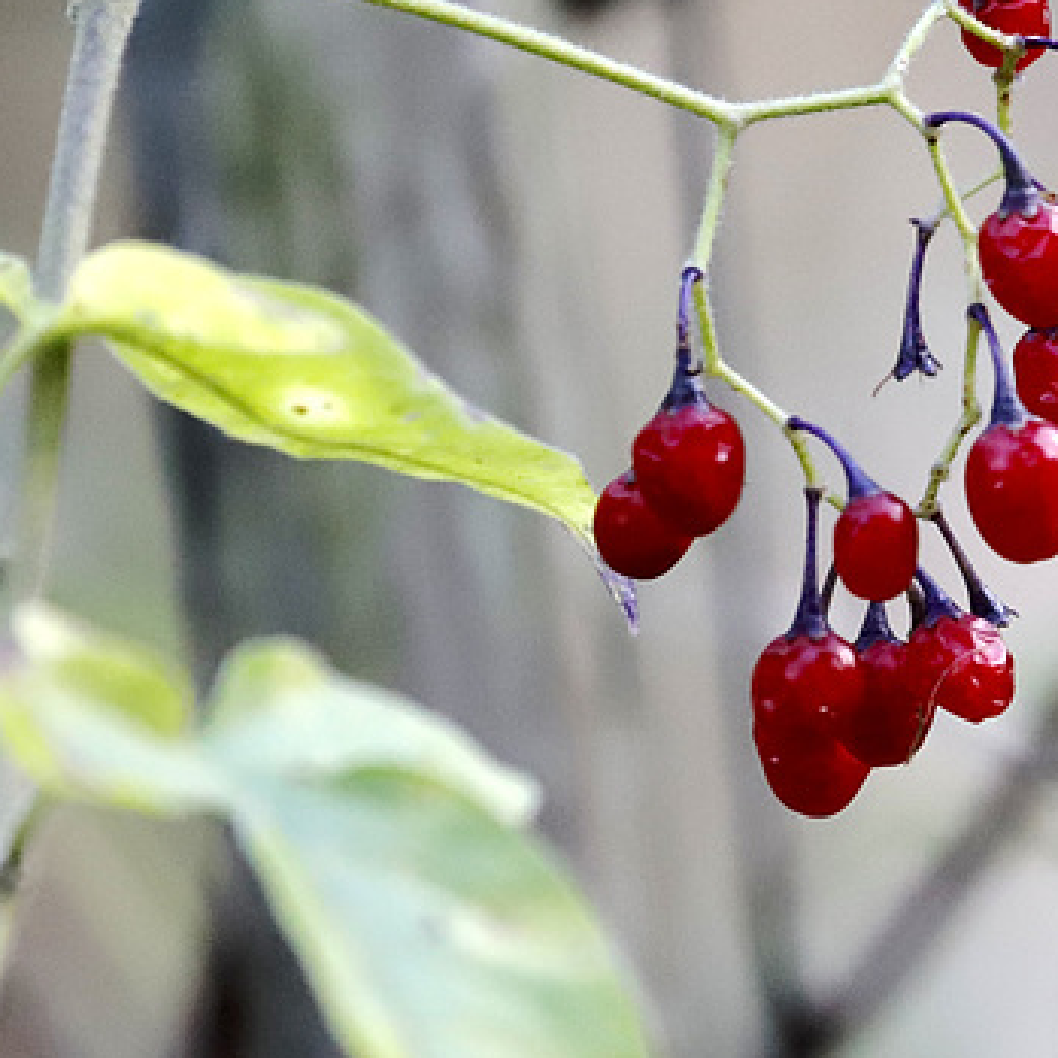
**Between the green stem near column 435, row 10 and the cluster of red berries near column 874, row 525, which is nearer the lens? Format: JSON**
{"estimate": "green stem"}

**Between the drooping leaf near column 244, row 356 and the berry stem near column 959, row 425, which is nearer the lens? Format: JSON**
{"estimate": "drooping leaf"}

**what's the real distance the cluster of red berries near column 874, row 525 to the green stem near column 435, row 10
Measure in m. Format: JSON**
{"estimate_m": 0.063}

